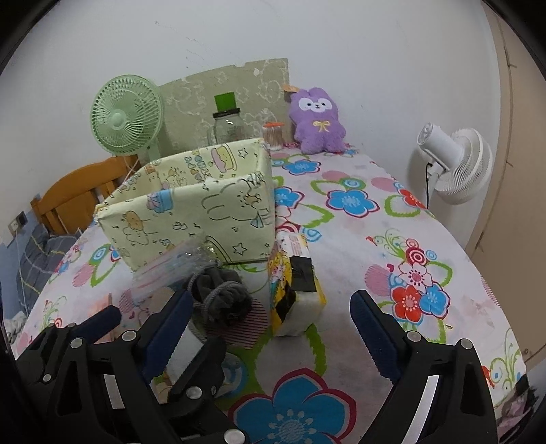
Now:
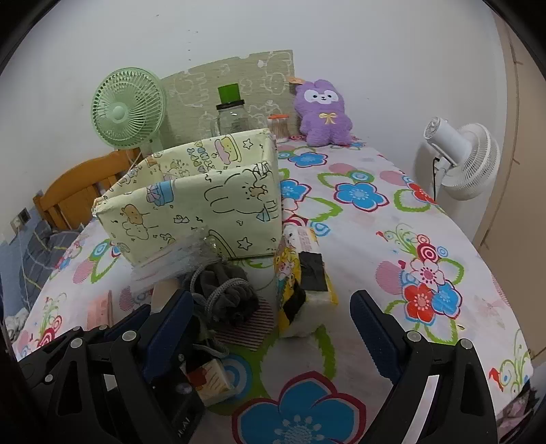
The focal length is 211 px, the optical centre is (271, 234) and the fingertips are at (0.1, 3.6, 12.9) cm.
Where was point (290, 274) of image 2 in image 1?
[282, 277]
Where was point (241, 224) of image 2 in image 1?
[236, 230]
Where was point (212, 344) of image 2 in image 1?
[208, 343]
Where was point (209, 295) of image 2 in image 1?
[205, 297]
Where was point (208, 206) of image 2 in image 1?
[205, 213]
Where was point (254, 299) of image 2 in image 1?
[247, 301]
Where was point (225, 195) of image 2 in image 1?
[221, 203]
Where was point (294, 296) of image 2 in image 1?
[285, 297]
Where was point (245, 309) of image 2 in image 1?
[239, 311]
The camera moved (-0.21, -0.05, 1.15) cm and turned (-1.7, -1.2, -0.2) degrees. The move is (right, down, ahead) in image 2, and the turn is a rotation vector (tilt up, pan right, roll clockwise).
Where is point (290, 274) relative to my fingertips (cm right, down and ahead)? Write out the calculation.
Same point in image 1: (282, 277)
Lens distortion: small
Without the rotation = (282, 277) rotated by (1.7, 1.2, 0.2) degrees = (286, 271)
Disparity in x = 286 - 290 = -4 px, too small to triangulate
Estimated depth: about 14.2 cm
Right of the camera = (x - centre x) * depth / focal length = (290 - 271) * 14.2 / 211 = 1.3 cm
Down from the camera = (y - centre y) * depth / focal length = (274 - 234) * 14.2 / 211 = 2.7 cm
Offset = (right, down, depth) - fingertips = (1.3, 2.7, 14.2) - (0.1, 3.6, 12.9) = (1.2, -0.9, 1.3) cm
Between the fingers? maybe
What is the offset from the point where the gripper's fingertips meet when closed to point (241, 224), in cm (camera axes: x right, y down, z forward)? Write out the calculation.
Same point in image 1: (236, 230)
Lens distortion: small
Without the rotation = (236, 230) rotated by (1.7, 1.2, 0.2) degrees = (241, 224)
Disparity in x = 241 - 241 = 0 px, too small to triangulate
Estimated depth: about 18.5 cm
Right of the camera = (x - centre x) * depth / focal length = (241 - 271) * 18.5 / 211 = -2.6 cm
Down from the camera = (y - centre y) * depth / focal length = (224 - 234) * 18.5 / 211 = -0.9 cm
Offset = (right, down, depth) - fingertips = (-2.6, -0.9, 18.5) - (0.1, 3.6, 12.9) = (-2.7, -4.5, 5.6) cm
Between the fingers? no
